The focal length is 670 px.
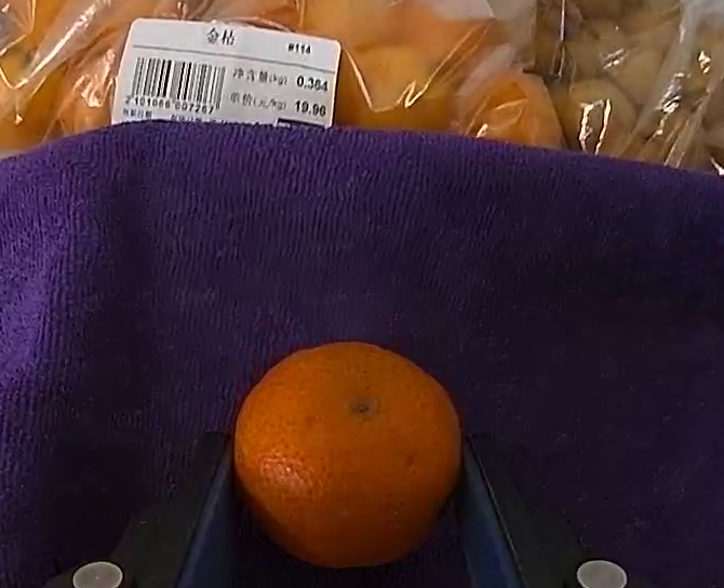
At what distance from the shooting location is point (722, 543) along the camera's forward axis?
0.125 m

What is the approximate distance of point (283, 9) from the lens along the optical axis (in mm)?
151

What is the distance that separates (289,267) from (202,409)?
3.3cm

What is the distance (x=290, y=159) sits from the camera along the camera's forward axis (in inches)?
5.14

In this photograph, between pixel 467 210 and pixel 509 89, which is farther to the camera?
pixel 509 89

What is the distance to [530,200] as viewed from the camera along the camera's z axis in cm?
13.5

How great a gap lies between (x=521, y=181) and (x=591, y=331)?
0.039m

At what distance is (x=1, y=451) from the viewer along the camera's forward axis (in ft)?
0.309

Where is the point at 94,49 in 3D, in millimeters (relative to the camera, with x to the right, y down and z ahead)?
(-68, -62, 152)

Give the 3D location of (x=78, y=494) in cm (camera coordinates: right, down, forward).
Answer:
(-4.8, 3.4, 10.3)

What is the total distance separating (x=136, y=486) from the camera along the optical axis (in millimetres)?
116

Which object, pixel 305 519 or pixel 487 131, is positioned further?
pixel 487 131

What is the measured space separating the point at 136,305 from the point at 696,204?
0.122 metres

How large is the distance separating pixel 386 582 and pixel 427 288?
61 mm

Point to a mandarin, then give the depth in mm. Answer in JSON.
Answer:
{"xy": [346, 452], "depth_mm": 100}

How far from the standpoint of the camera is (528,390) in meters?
0.140

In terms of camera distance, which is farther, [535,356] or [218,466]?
[535,356]

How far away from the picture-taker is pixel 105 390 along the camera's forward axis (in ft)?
0.374

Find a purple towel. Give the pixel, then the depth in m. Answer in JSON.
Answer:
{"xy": [627, 289], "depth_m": 0.145}
